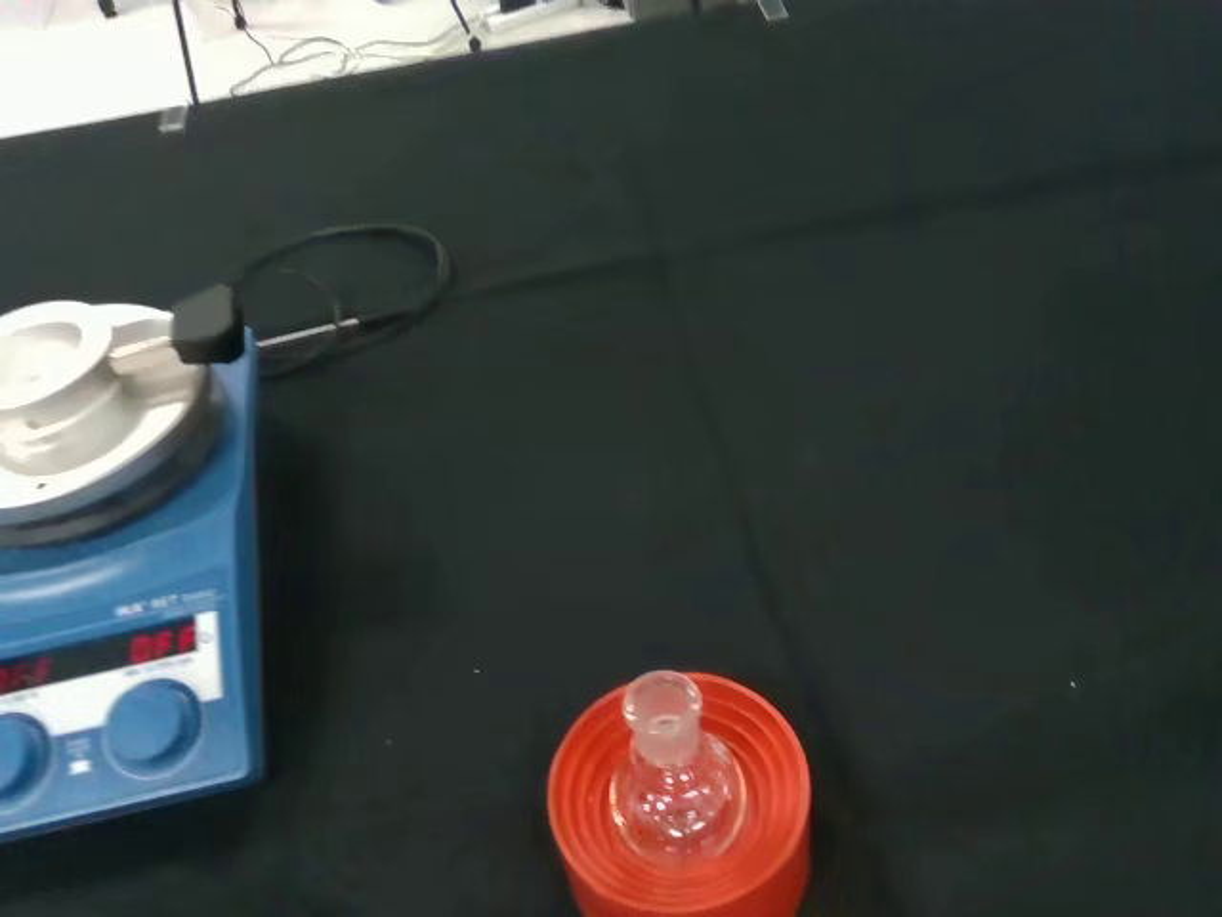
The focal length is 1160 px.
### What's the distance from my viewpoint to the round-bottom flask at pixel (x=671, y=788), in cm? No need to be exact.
approximately 41 cm

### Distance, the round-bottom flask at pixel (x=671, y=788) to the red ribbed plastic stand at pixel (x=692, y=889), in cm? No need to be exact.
approximately 3 cm

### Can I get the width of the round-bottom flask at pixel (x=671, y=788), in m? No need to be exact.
approximately 0.04 m

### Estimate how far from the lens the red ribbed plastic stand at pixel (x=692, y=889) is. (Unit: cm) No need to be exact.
approximately 40 cm

